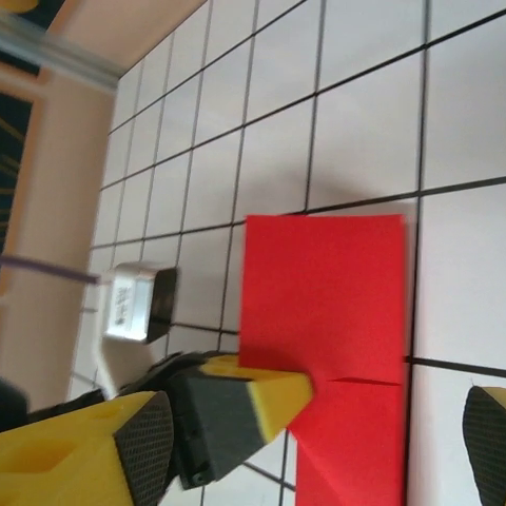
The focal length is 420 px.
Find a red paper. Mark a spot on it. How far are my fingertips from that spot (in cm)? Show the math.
Where the fingertips would meet: pixel (317, 411), depth: about 9.3 cm
Red paper: pixel (324, 303), depth: about 24.4 cm
Forward = object depth - fingertip depth = 24.4 - 9.3 = 15.1 cm
Right of the fingertips: about 0.7 cm
Down from the fingertips: about -0.8 cm
Distance = sqrt(forward^2 + right^2 + down^2) = sqrt(15.1^2 + 0.7^2 + (-0.8)^2) = 15.1 cm
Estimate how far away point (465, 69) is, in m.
0.25
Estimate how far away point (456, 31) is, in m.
0.26
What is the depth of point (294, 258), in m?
0.25
